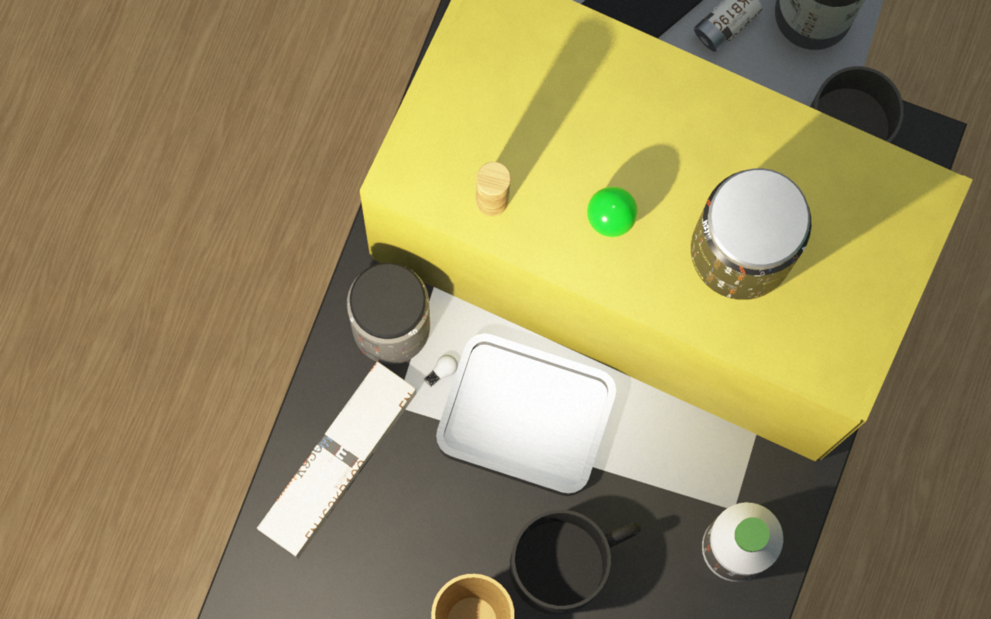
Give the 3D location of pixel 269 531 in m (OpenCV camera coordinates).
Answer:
(-0.207, 0.204, 2.525)

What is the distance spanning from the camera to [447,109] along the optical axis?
234.1 cm

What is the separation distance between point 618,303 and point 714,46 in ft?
1.34

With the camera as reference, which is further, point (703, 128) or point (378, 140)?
point (378, 140)

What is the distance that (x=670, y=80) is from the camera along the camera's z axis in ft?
7.71

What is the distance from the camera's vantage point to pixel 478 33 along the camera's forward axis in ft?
7.72

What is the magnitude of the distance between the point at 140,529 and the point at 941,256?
104.4 centimetres

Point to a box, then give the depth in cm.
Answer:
(337, 459), 253.7 cm

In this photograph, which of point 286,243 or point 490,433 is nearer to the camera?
point 490,433

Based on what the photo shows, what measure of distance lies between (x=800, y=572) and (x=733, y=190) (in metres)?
0.52

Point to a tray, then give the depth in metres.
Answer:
[526,415], 2.583 metres

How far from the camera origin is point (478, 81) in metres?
2.35

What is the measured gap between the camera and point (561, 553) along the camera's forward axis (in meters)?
2.56

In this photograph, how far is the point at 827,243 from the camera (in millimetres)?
2327

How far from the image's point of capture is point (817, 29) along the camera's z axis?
2.58m

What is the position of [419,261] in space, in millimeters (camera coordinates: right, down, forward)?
(-69, -43, 2509)

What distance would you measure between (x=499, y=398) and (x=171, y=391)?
894 millimetres

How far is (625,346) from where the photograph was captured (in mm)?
2451

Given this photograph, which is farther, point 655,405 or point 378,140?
point 378,140
